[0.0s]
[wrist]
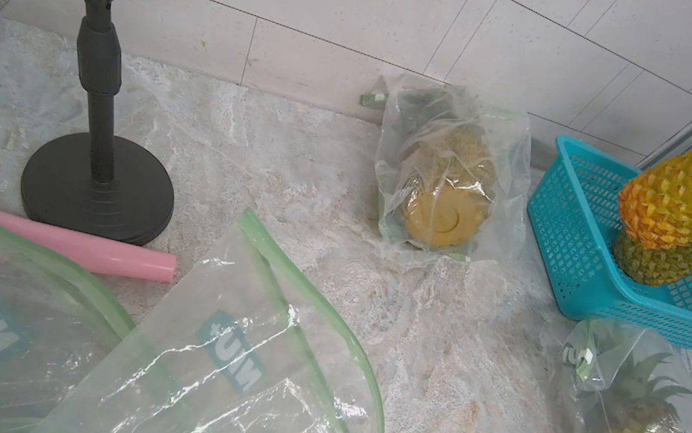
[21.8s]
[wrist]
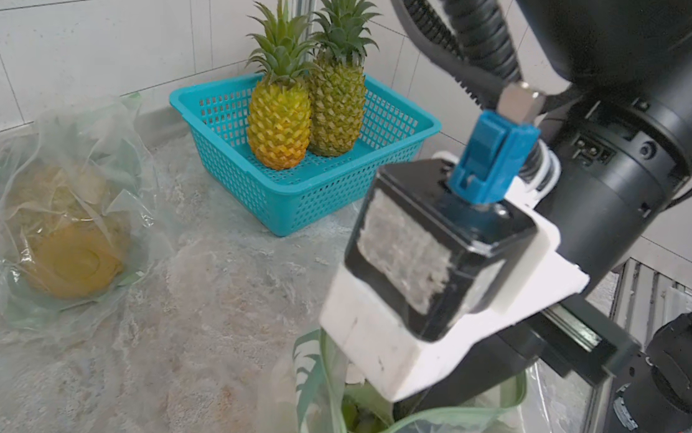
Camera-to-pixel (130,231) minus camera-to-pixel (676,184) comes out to 26.5 cm.
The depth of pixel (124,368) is 39.9 cm.
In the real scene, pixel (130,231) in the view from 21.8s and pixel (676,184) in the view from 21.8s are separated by 43.4 cm, point to point.
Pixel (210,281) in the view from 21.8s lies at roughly 49.6 cm from the camera.
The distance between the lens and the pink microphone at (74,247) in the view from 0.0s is 30.3 cm.
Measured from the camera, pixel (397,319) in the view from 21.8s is 10.0 cm away.
